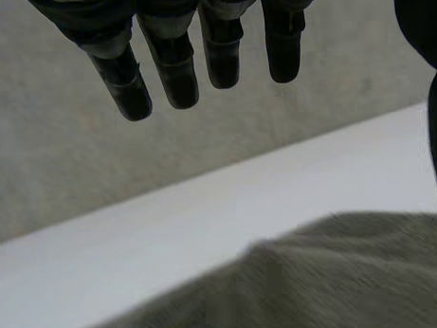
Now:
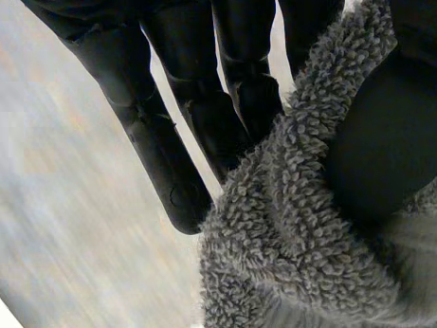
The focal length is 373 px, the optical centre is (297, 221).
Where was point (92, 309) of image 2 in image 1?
out of view
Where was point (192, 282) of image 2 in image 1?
[119, 152]
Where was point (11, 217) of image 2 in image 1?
out of view
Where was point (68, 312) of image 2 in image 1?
out of view
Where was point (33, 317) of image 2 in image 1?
out of view
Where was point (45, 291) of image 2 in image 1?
out of view
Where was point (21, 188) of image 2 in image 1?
out of view
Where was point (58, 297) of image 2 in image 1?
out of view
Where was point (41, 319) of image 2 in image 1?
out of view
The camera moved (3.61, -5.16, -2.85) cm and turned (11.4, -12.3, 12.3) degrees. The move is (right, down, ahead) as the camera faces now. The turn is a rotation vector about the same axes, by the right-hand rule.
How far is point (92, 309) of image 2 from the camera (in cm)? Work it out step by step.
Match in image 1: out of view, so can't triangulate
Depth by eye: about 68.1 cm
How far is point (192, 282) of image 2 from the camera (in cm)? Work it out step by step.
Match in image 1: (119, 152)
Lens distortion: small
Without the rotation = (119, 152) rotated by (-11.4, 12.3, -12.3) degrees = (208, 257)
Disparity in y = 257 - 282 = -25 px
Pixels from centre = 257 - 221 = 36 px
Depth = (focal length * move down - pixels from centre * move ahead) / disparity = (373 * (-5.16) - 36 * (-2.85)) / (-25) = (-1924.68 - (-102.6)) / (-25) = -1822.08 / (-25) = 72.9 cm
